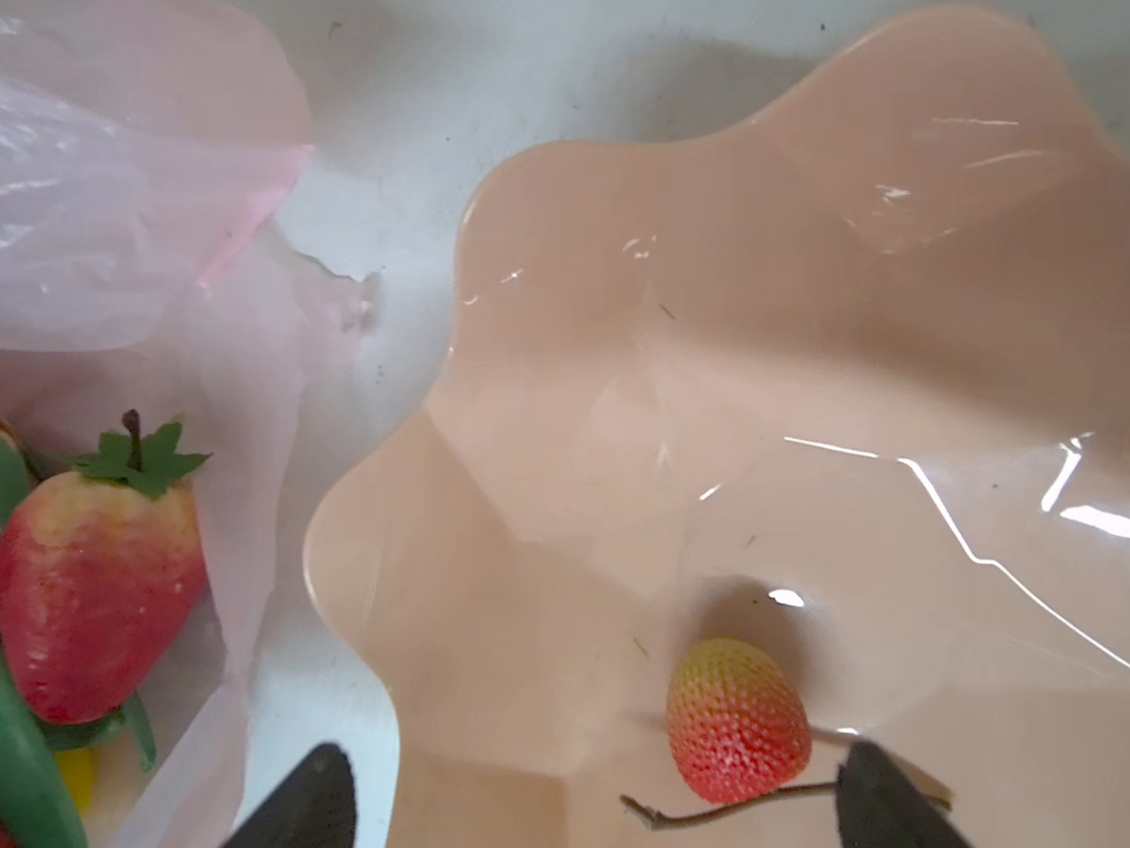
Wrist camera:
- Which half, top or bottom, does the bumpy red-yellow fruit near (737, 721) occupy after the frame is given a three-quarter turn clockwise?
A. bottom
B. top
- B
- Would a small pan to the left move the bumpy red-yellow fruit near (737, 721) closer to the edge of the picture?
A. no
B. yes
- B
